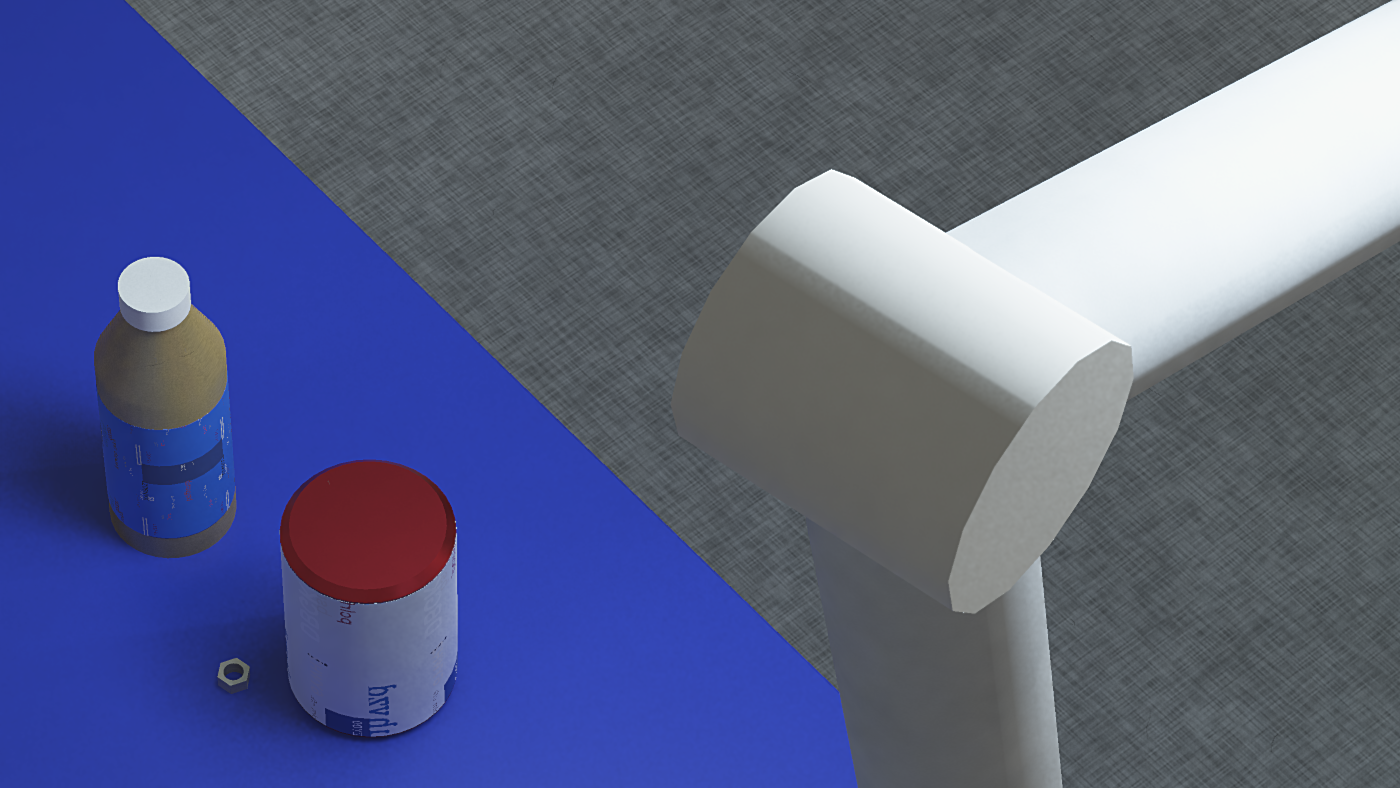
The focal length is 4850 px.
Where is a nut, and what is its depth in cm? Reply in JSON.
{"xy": [230, 668], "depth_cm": 211.4}
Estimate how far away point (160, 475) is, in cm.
210.2
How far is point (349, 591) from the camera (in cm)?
201.2
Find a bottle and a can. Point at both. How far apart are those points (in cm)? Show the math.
Bottle: at (165, 416), depth: about 206.9 cm
Can: at (370, 597), depth: about 201.2 cm
Offset across the image: about 11.8 cm
Depth offset = 206.9 - 201.2 = 5.7 cm
Distance = sqrt(offset across the image^2 + depth offset^2) = sqrt(11.8^2 + 5.7^2) = 13.1 cm
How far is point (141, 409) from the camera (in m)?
2.066
